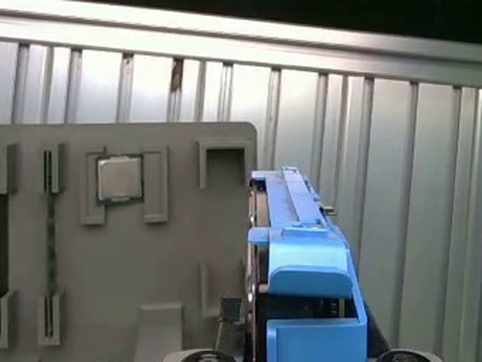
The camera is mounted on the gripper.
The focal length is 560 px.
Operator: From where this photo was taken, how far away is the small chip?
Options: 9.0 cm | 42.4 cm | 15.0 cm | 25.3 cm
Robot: 42.4 cm
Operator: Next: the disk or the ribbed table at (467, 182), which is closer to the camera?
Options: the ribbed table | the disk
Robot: the disk
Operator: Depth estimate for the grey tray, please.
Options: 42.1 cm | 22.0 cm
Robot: 42.1 cm
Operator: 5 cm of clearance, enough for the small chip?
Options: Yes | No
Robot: Yes
